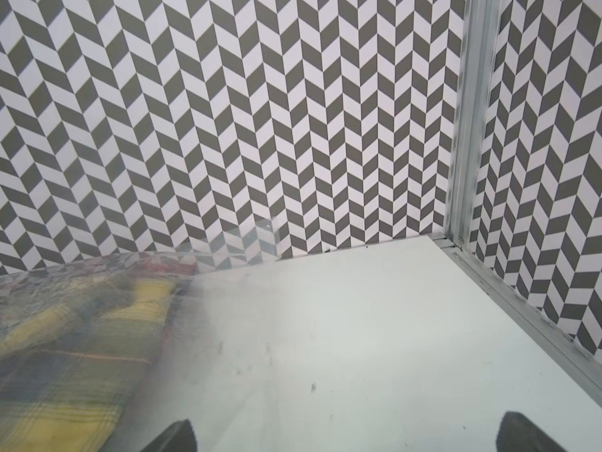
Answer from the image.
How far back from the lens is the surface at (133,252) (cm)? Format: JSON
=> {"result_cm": 46.6}
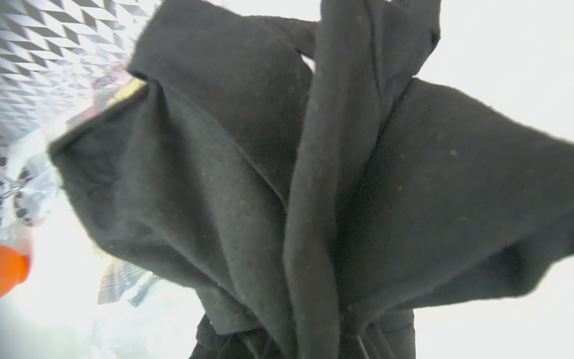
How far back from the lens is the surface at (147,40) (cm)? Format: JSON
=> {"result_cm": 6.6}
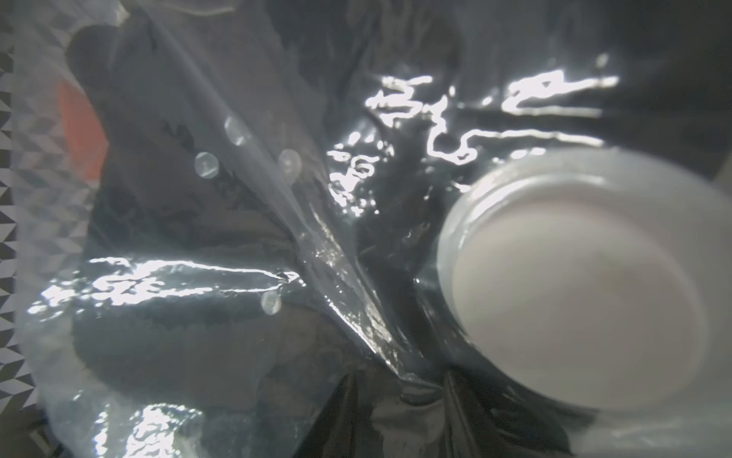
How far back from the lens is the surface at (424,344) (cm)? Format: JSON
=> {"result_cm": 10.5}
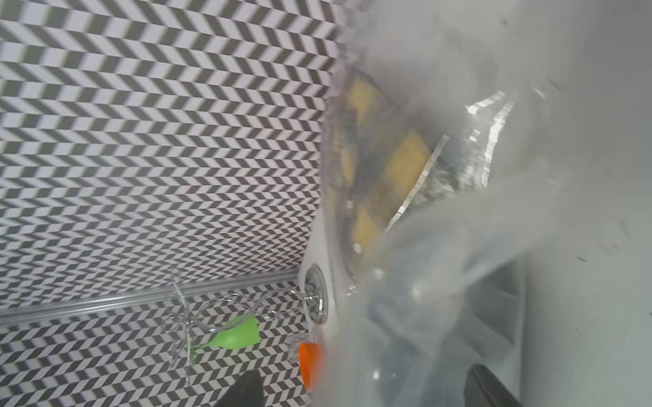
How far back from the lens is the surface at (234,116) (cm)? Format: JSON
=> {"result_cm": 49.5}
